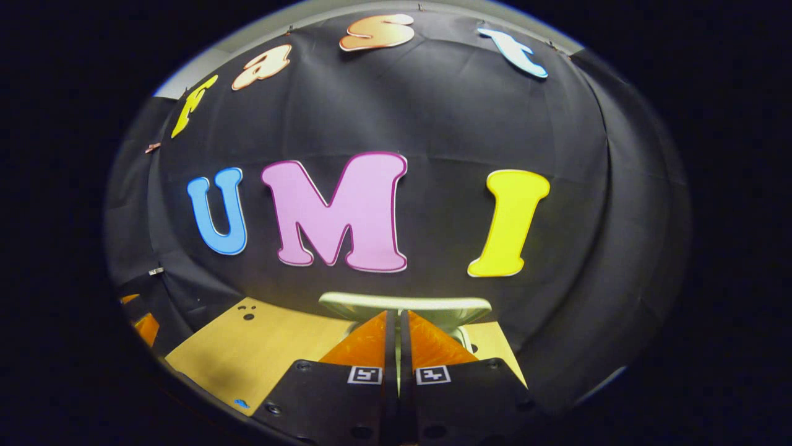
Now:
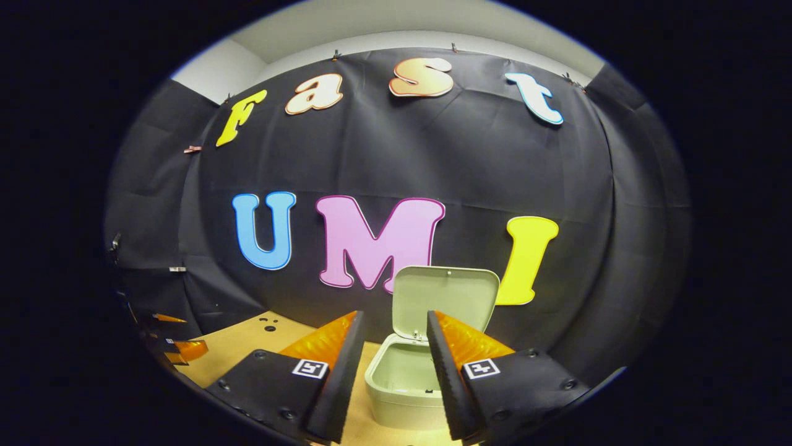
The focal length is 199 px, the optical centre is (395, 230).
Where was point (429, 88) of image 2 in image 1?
[385, 40]
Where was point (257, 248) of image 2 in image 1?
[216, 233]
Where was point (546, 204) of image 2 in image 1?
[534, 157]
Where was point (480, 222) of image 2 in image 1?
[453, 178]
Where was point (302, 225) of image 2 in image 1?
[252, 200]
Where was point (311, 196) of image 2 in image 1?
[256, 167]
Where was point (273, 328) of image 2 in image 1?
[252, 316]
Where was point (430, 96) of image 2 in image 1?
[386, 46]
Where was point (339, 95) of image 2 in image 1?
[286, 62]
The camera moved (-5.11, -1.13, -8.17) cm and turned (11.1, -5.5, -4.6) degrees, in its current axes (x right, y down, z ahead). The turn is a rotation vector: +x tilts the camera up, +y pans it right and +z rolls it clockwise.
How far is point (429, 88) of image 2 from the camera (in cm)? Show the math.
Same point in image 1: (385, 40)
Lens distortion: too large to triangulate
Depth by eye ≈ 42.3 cm
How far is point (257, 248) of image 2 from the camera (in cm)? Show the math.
Same point in image 1: (216, 233)
Lens distortion: too large to triangulate
Depth by eye ≈ 57.3 cm
